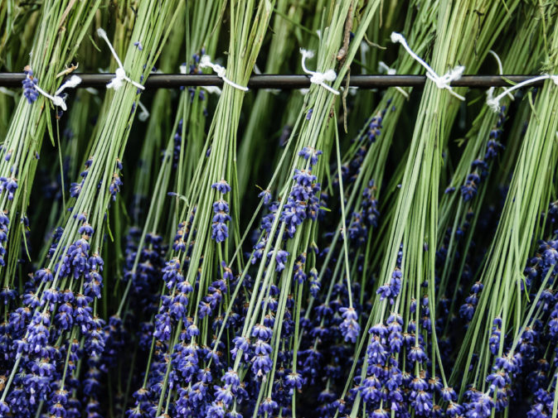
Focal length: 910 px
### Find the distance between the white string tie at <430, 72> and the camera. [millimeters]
Around 703 mm.

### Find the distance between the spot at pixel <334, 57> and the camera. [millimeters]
Around 698 mm.

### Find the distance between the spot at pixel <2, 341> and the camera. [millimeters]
Around 709 mm.

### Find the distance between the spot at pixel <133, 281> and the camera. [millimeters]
Around 749 mm.

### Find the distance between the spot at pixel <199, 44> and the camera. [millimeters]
Around 777 mm.

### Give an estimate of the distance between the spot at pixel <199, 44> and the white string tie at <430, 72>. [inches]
Around 8 in.

